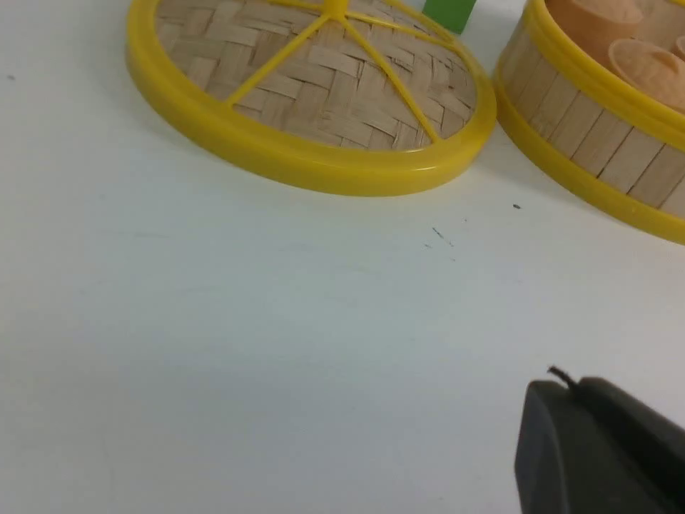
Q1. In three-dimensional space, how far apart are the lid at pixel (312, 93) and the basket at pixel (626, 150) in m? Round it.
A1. 0.17 m.

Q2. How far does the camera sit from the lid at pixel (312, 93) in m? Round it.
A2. 0.34 m.

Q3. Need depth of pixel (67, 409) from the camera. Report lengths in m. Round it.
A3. 0.21 m.

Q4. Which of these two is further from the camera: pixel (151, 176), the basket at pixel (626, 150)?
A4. The basket at pixel (626, 150).

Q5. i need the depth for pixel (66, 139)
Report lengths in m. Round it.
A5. 0.30 m.

